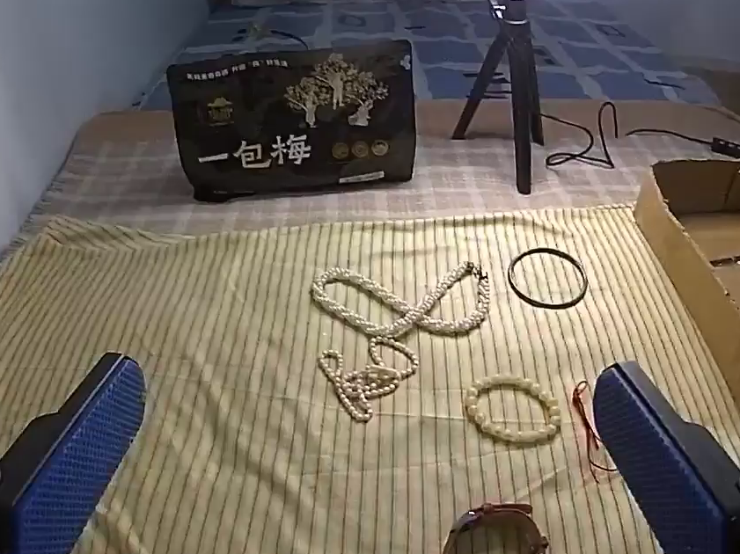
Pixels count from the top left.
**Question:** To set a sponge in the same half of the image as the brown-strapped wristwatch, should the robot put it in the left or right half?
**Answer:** right

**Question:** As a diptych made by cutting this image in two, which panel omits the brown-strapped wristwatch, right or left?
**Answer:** left

